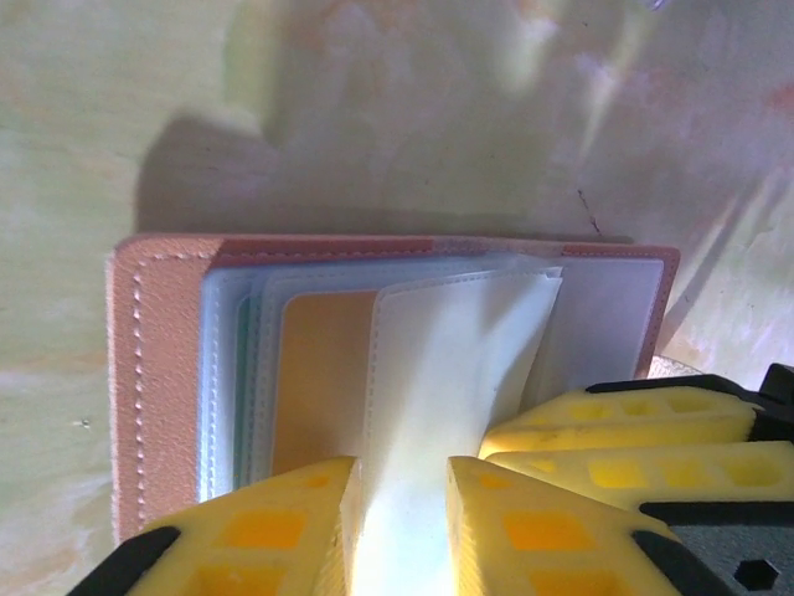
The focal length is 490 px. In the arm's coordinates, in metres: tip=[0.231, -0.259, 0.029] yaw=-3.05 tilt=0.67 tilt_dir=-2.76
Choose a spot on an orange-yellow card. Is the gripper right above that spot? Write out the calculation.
Orange-yellow card: at (320, 373)
Spot straight below the gripper: (384, 434)
Error right in the image ≈ -0.013 m
Error up in the image ≈ 0.018 m
Image right, in the arm's axes = (cos(yaw), sin(yaw)) = (cos(-3.05), sin(-3.05)) = (-0.996, -0.091)
Image up, in the arm's axes = (-sin(yaw), cos(yaw)) = (0.091, -0.996)
Move = error right × image right + error up × image up = -0.013 × (-0.996, -0.091) + 0.018 × (0.091, -0.996) = (0.015, -0.017) m
Goal = tip + move = (0.231, -0.259) + (0.015, -0.017) = (0.246, -0.276) m
Length of the move = √(0.015² + (-0.017)²) = 0.023 m
Lined up (within 0.02 m)? 0.023 ≥ 0.02, so no
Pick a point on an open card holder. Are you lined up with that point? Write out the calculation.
Open card holder: at (130, 373)
Spot straight below the gripper: (384, 434)
Error right in the image ≈ -0.042 m
Error up in the image ≈ 0.025 m
Image right, in the arm's axes = (cos(yaw), sin(yaw)) = (cos(-3.05), sin(-3.05)) = (-0.996, -0.091)
Image up, in the arm's axes = (-sin(yaw), cos(yaw)) = (0.091, -0.996)
Move = error right × image right + error up × image up = -0.042 × (-0.996, -0.091) + 0.025 × (0.091, -0.996) = (0.044, -0.021) m
Goal = tip + move = (0.231, -0.259) + (0.044, -0.021) = (0.275, -0.280) m
Length of the move = √(0.044² + (-0.021)²) = 0.049 m
Lined up (within 0.02 m)? 0.049 ≥ 0.02, so no
